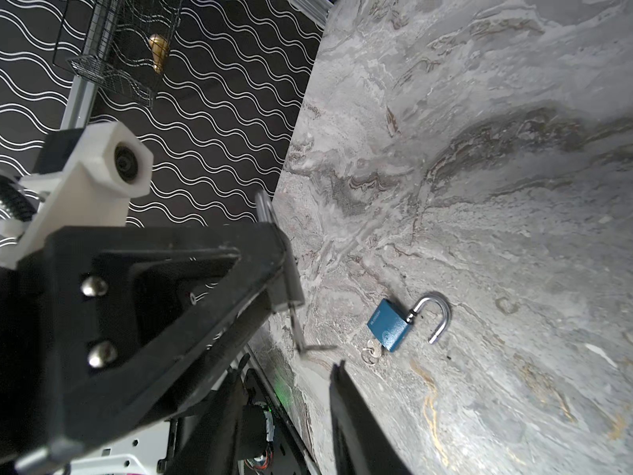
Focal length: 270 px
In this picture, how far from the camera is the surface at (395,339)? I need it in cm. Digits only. 27.6
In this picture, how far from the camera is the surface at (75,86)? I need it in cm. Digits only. 39.7
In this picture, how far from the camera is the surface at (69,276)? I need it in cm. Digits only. 7.7
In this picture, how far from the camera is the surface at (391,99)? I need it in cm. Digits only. 37.2
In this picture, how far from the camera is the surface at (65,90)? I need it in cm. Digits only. 40.6
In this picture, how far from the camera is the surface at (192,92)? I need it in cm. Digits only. 52.5
